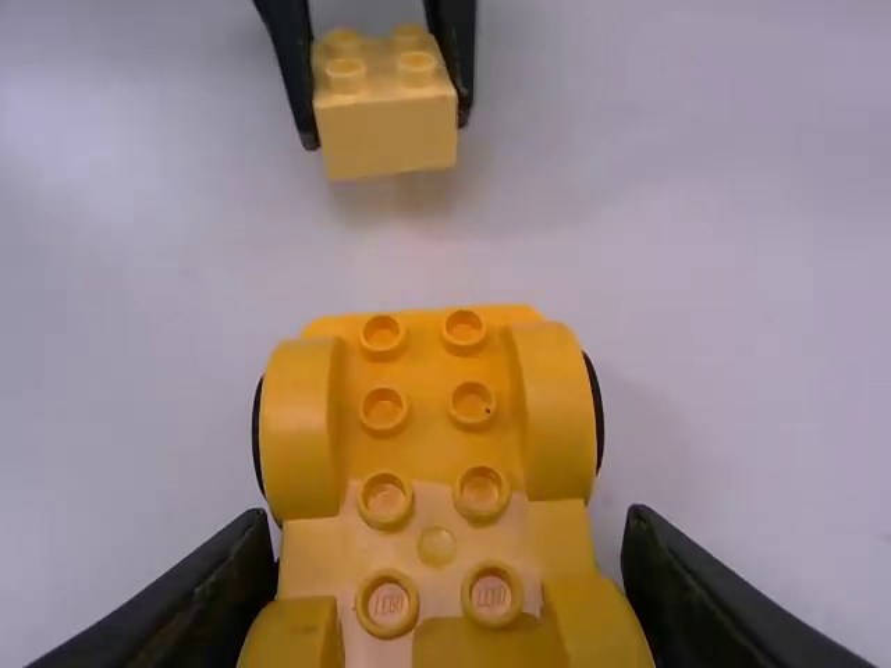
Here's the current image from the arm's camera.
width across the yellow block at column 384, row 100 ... 3 centimeters
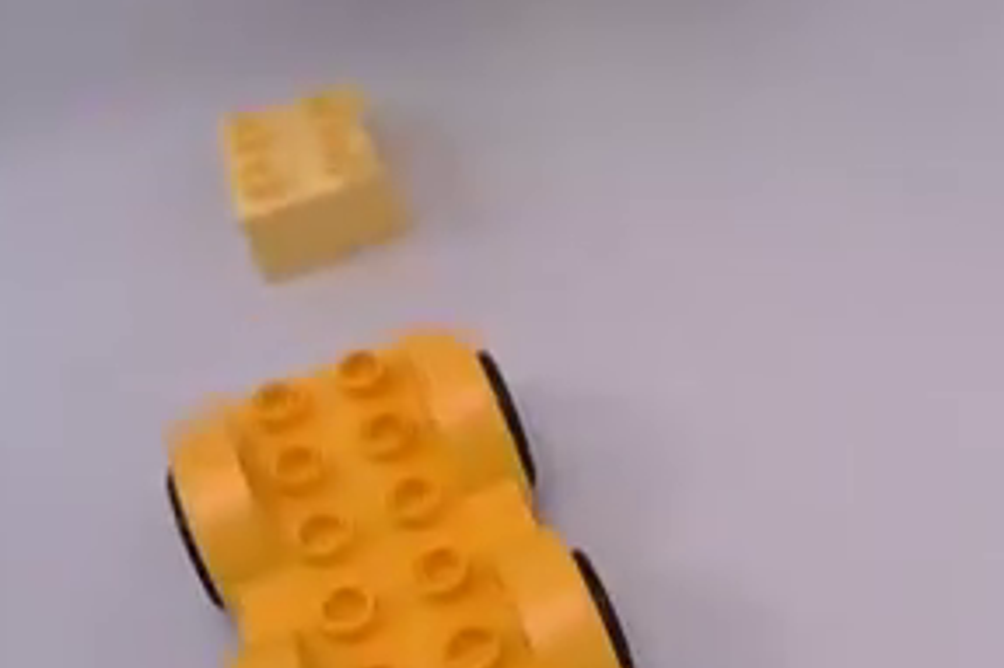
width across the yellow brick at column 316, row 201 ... 3 centimeters
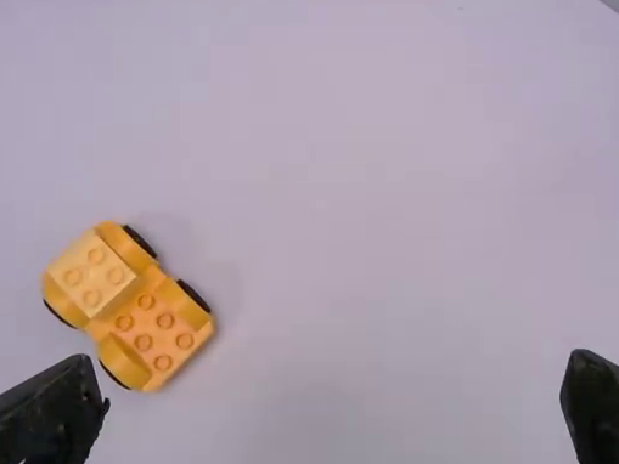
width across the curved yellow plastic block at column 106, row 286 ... 5 centimeters
